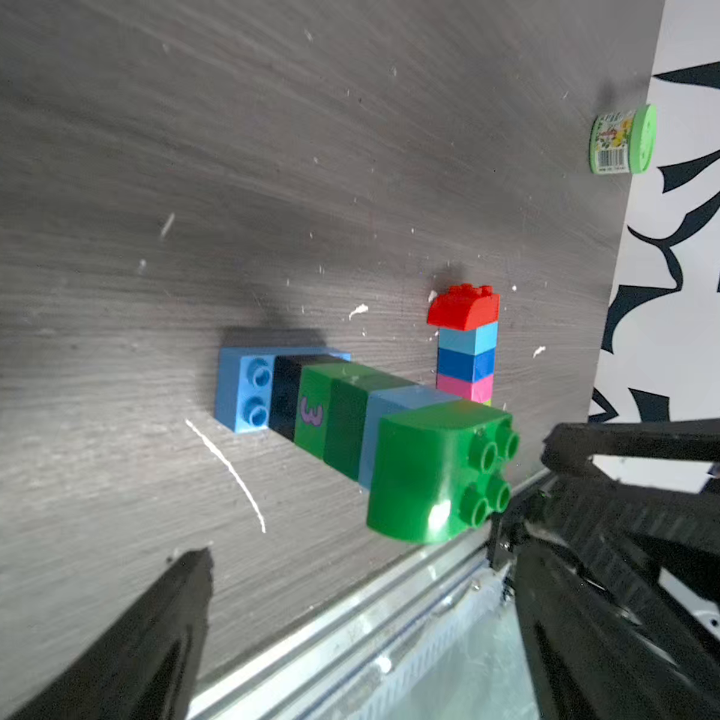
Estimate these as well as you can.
If both were the same real size, which would look smaller in the photo: the light blue brick @ column 478, row 341 or the green brick @ column 446, row 446?
Answer:
The light blue brick
Would an on-camera flash light the light blue brick @ column 478, row 341 more strongly than the green brick @ column 446, row 446?
Answer:
No
